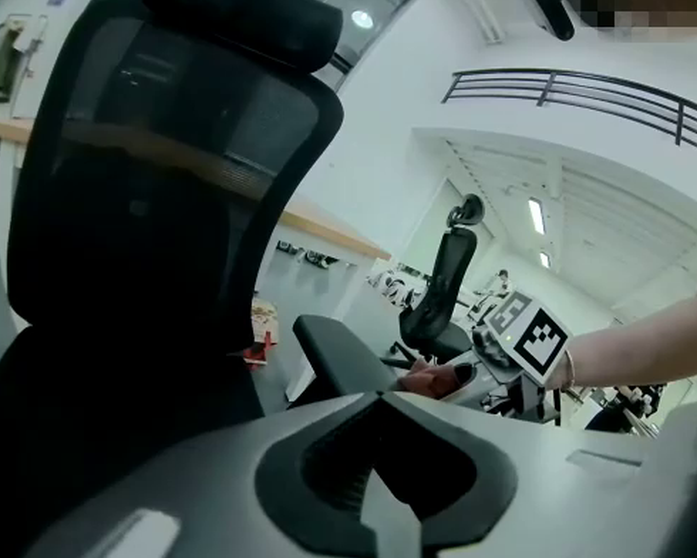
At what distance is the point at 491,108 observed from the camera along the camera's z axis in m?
1.83

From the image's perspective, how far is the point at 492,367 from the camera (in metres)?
0.19

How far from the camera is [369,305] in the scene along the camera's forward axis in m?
2.63

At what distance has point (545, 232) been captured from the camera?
9.785 ft

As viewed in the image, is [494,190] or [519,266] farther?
[519,266]

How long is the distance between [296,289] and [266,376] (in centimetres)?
103.4

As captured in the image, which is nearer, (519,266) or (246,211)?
(246,211)

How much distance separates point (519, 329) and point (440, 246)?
1144 mm

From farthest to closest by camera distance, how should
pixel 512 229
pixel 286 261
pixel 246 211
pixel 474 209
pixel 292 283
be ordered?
pixel 512 229 > pixel 286 261 > pixel 292 283 > pixel 474 209 > pixel 246 211

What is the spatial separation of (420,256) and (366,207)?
174.0 centimetres

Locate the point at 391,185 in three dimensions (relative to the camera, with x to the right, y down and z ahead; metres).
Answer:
(0.628, -1.419, 3.090)

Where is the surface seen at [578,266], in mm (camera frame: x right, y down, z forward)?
(5080, -352, 3248)

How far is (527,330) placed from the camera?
161 millimetres

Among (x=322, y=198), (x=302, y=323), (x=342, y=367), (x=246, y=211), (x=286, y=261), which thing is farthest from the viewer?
(x=322, y=198)

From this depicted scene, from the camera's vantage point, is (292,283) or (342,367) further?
(292,283)

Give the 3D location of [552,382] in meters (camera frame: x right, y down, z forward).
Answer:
(0.231, 0.118, 0.166)

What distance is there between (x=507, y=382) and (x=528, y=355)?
35 millimetres

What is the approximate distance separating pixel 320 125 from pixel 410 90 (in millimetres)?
3235

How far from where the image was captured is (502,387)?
17.2cm

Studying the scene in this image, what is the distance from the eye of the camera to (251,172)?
321mm

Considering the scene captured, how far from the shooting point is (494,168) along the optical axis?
2.79 meters

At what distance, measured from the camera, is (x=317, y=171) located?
2581 mm

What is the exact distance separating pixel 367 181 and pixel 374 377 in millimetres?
3073
